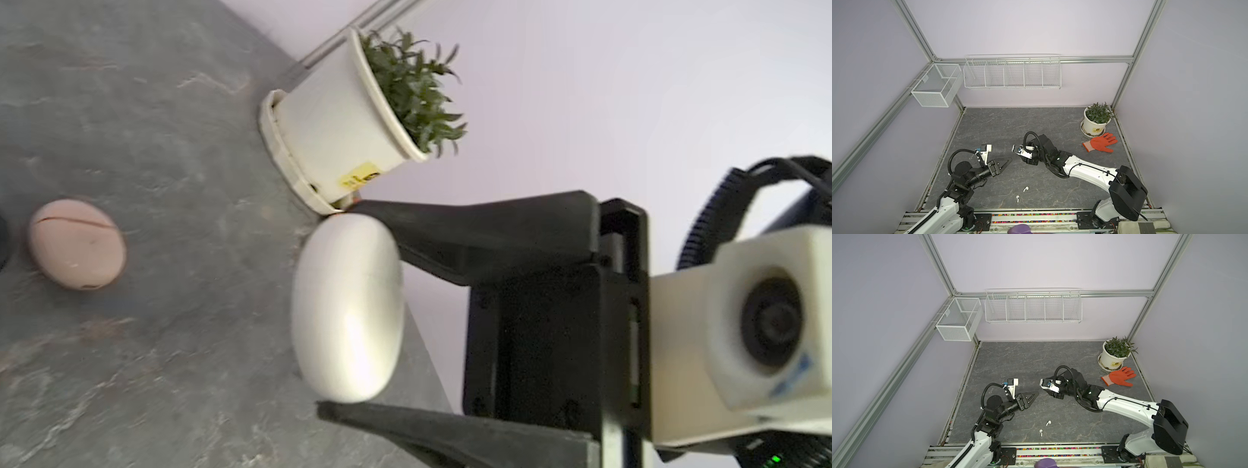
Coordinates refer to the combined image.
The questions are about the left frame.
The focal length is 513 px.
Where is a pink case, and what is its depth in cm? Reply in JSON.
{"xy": [77, 254], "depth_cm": 27.7}
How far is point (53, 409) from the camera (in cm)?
25.0
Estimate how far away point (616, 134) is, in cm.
76.0
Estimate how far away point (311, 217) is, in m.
0.617
